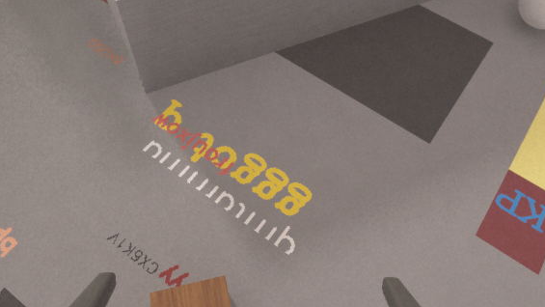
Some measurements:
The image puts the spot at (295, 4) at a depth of 12 inches.
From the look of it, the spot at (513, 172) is 12 inches from the camera.
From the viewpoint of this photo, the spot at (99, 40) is 13 inches away.
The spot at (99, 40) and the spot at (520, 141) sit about 12 inches from each other.
